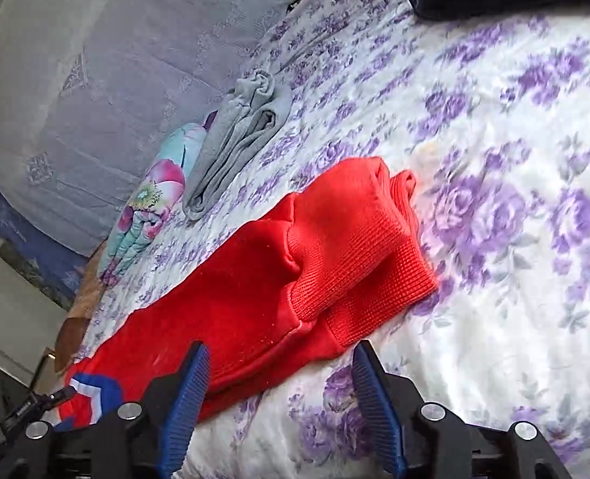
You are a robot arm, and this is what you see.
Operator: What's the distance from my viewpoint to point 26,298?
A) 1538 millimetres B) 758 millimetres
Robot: A) 1538 millimetres
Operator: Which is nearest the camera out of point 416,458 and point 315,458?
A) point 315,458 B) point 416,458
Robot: B) point 416,458
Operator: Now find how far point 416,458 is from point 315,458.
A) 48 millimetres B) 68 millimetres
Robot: B) 68 millimetres
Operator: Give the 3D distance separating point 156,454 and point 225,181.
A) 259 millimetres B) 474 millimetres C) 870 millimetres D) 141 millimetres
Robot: B) 474 millimetres
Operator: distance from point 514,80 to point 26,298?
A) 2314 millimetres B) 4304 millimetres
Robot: A) 2314 millimetres
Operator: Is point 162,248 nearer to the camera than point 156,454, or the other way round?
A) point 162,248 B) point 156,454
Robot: B) point 156,454
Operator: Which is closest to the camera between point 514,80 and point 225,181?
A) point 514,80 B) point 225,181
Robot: A) point 514,80
